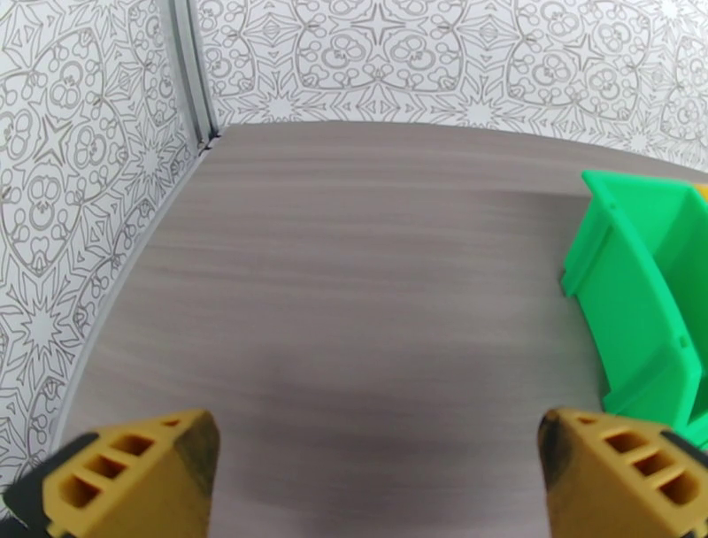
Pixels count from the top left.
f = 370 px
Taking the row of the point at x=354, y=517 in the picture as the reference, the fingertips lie above it.
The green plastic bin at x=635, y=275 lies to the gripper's right.
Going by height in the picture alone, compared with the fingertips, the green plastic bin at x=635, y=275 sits higher.
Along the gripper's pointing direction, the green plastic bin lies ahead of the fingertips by 0.070 metres.
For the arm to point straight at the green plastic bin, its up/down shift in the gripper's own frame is 0.007 metres up.
